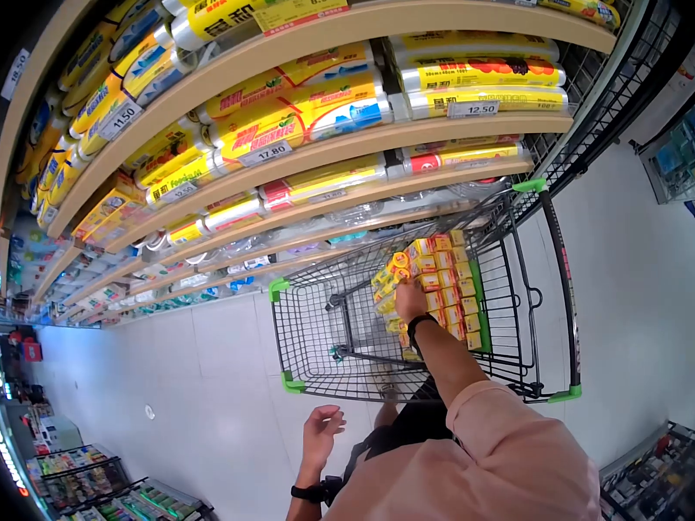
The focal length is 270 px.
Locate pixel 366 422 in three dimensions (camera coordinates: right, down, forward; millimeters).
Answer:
(91, 872, 1257)

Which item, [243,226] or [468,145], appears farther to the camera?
[243,226]

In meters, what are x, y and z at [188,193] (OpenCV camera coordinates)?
(-0.322, -0.137, 0.462)

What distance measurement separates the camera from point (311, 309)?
1.048 meters

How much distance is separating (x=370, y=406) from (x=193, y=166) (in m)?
1.471

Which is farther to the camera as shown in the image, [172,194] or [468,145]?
[468,145]

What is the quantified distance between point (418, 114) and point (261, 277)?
1.197m

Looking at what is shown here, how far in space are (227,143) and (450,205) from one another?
2.194 feet

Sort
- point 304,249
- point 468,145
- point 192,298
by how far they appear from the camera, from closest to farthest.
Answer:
point 468,145 → point 304,249 → point 192,298

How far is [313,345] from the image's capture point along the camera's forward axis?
1023mm

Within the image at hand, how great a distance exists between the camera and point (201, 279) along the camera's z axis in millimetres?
1180

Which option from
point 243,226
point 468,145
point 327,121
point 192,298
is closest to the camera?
point 327,121

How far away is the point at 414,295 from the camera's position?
65.9 centimetres

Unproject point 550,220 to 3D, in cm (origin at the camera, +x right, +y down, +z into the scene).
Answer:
(45.8, -9.8, 47.8)

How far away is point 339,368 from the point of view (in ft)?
3.235

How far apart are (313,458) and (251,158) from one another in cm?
53.6

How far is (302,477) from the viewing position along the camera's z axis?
363 millimetres

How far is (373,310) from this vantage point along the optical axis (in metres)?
1.014

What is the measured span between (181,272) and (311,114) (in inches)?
38.05

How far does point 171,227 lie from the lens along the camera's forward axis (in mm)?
681

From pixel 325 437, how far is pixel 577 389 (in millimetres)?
559

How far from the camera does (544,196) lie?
491 millimetres

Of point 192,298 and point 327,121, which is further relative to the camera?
point 192,298
